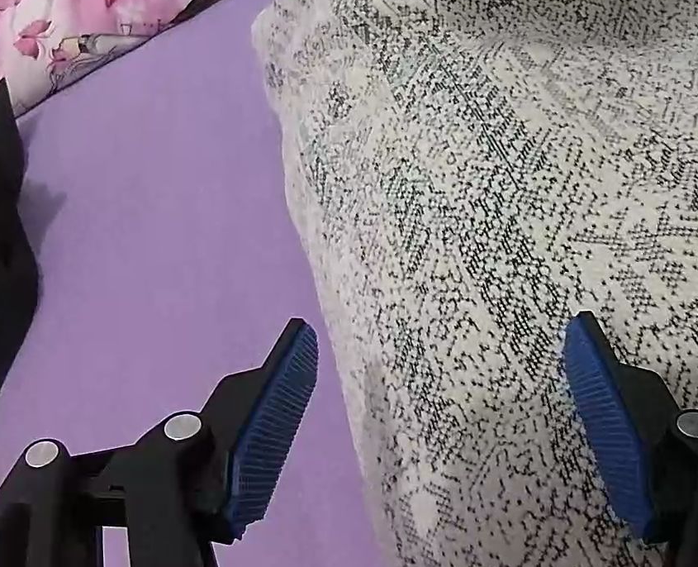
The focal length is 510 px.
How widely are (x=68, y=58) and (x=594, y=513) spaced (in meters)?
0.822

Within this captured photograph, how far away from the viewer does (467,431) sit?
129 mm

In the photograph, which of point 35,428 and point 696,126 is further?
point 35,428

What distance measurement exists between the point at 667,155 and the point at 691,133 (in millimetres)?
13

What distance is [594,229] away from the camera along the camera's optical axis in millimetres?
133

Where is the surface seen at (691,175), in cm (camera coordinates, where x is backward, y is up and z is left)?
(-12.4, 3.0, -10.1)

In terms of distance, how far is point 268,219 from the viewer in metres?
0.328

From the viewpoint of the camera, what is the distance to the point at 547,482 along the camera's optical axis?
109 mm

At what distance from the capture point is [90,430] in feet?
0.882

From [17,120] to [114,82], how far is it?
0.221m

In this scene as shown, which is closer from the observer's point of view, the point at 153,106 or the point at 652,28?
the point at 652,28

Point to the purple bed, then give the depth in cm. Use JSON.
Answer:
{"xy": [159, 183], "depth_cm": 40.8}

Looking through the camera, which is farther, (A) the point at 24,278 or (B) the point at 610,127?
(A) the point at 24,278

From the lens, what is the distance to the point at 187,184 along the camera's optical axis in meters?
0.386

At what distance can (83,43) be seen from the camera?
2.092ft

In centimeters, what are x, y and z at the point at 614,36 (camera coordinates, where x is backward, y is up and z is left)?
(-16.9, 9.9, -10.6)

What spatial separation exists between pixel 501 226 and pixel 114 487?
126 millimetres

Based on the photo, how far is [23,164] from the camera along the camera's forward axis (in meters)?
0.545
